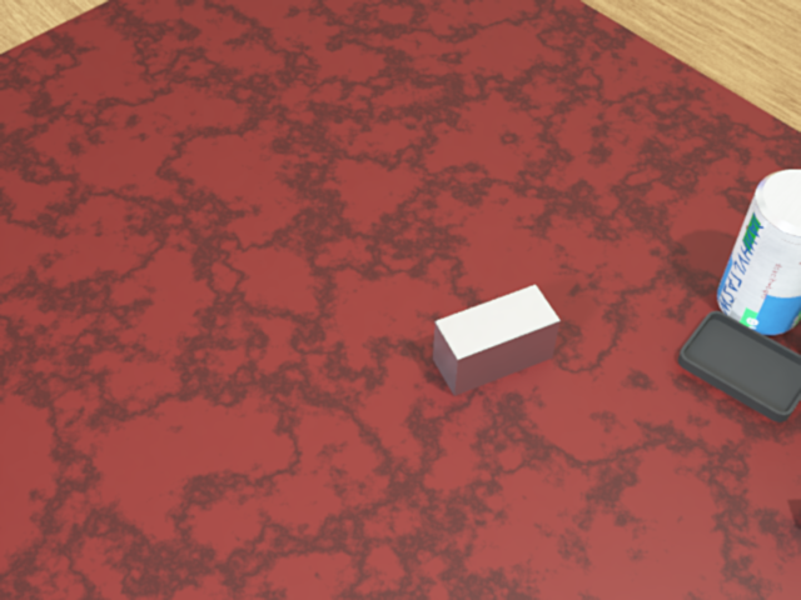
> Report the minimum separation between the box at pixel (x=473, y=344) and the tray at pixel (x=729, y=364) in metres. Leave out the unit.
0.096
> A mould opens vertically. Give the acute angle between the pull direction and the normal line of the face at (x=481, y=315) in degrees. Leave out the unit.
0
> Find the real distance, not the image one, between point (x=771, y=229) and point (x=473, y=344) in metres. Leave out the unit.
0.223
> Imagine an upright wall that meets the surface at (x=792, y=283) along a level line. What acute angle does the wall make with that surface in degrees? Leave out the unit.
0
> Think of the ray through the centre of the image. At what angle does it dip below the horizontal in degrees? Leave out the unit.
52
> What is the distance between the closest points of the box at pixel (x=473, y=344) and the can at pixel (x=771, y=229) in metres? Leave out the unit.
0.144
